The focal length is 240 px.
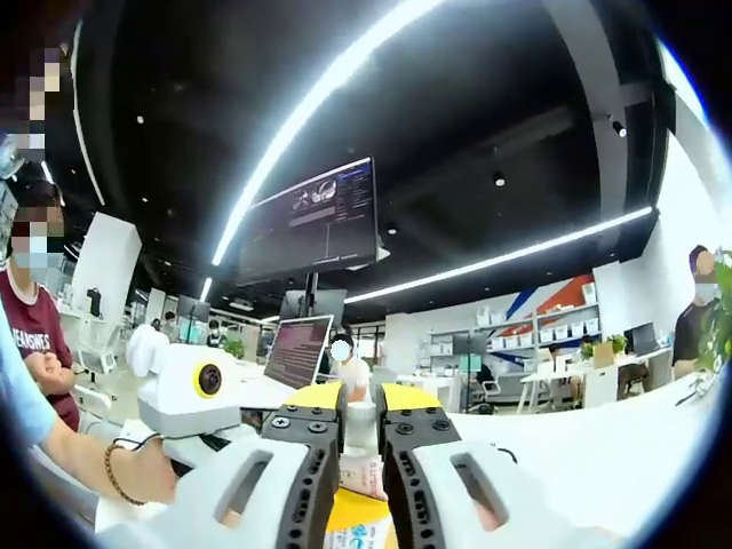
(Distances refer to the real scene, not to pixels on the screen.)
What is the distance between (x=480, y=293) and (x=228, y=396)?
18.473 ft

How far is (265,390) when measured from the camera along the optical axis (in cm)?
60.0

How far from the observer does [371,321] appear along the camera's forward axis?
616.9 cm

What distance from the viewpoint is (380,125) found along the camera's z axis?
1.85 metres

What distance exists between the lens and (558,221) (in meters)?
2.60

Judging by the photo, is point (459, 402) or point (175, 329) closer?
point (175, 329)

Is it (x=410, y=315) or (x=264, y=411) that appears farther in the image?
(x=410, y=315)

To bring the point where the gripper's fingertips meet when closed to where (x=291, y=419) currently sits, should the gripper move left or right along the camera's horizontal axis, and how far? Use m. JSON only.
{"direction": "left", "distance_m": 0.035}

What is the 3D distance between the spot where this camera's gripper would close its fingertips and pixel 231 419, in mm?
120

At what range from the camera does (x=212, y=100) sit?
141.0cm

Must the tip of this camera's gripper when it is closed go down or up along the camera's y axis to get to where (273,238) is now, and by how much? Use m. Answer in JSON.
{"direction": "up", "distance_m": 0.180}

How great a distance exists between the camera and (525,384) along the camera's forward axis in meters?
2.18

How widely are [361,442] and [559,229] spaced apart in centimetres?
409.3

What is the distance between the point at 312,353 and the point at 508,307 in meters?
5.29

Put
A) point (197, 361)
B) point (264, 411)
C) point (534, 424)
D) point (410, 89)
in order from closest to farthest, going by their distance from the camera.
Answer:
point (197, 361) → point (264, 411) → point (534, 424) → point (410, 89)

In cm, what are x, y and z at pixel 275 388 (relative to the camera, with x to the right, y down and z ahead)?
(-27.4, 35.5, 65.3)

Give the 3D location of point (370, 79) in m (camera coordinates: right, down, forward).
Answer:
(0.052, -1.518, 1.434)

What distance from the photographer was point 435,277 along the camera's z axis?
4.20 m

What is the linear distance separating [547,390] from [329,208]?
4.32 m

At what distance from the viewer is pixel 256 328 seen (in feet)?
16.72

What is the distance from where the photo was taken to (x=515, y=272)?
13.825ft

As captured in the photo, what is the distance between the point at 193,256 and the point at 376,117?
4259mm

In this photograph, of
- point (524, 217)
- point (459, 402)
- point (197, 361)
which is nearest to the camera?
point (197, 361)

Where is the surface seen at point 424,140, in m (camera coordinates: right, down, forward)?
(0.574, -1.250, 1.958)

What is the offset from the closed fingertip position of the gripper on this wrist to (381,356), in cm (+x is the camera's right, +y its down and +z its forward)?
(44.3, 202.9, 571.0)

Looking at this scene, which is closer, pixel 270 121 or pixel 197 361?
pixel 197 361

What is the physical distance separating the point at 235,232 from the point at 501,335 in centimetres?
536.0
